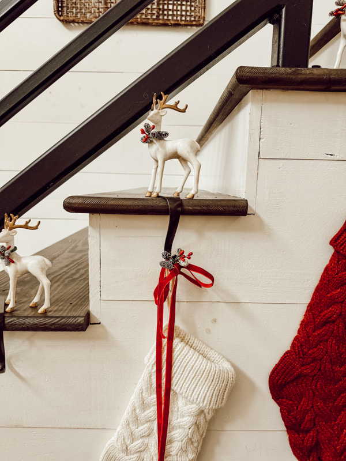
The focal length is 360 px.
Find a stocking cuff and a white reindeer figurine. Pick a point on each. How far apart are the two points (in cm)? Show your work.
Stocking cuff: pixel (198, 371), depth: about 57.7 cm
White reindeer figurine: pixel (168, 149), depth: about 57.4 cm
Offset across the image: about 35.4 cm
Depth offset = 57.7 - 57.4 = 0.3 cm
Distance = sqrt(offset across the image^2 + depth offset^2) = sqrt(35.4^2 + 0.3^2) = 35.4 cm
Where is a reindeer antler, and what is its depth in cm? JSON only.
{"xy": [165, 105], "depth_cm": 56.5}
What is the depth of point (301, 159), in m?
0.57
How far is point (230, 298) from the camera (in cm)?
60.0
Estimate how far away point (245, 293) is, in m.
0.60
